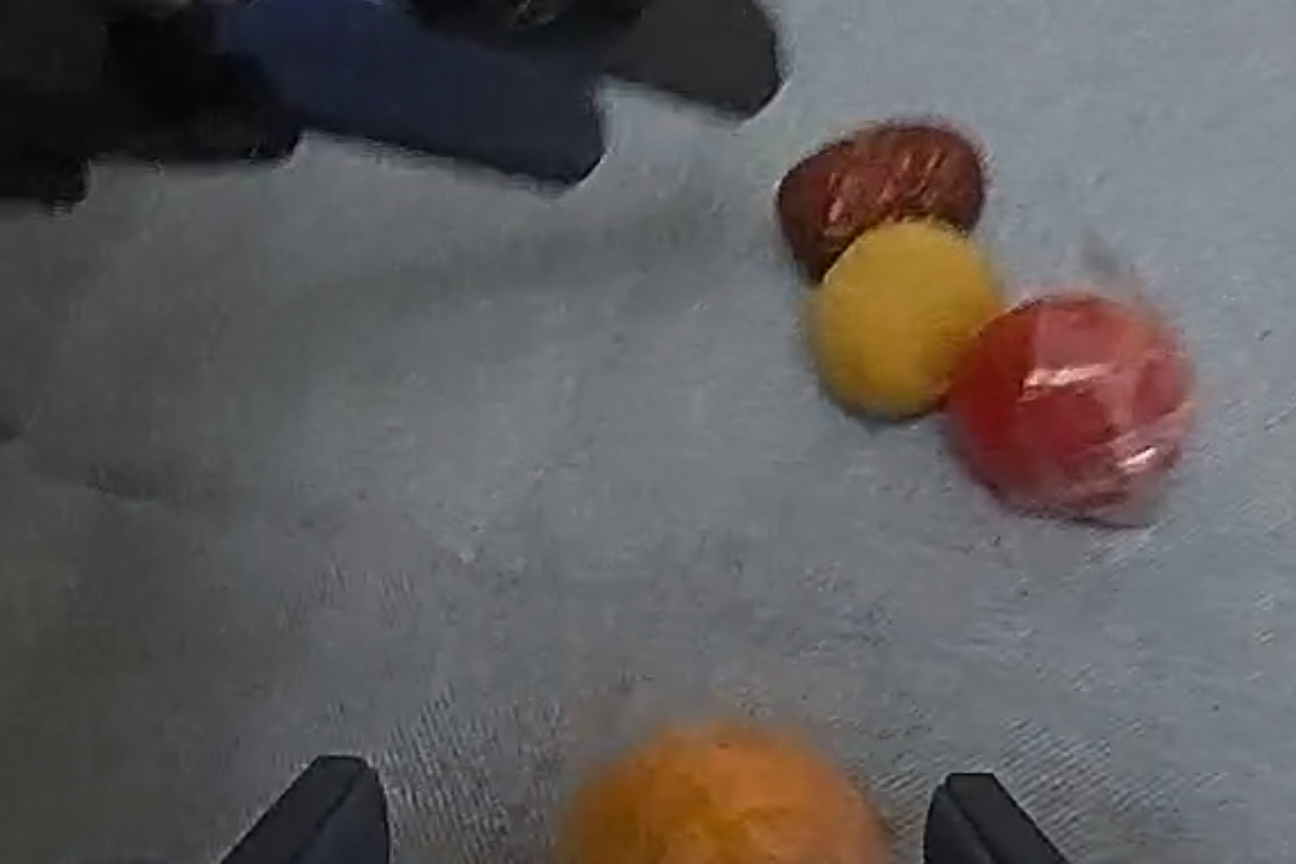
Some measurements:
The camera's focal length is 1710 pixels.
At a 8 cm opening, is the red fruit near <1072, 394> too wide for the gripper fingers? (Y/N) N
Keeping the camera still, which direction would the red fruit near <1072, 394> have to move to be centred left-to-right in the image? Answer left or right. Left
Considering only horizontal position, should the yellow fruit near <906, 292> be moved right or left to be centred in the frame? Left
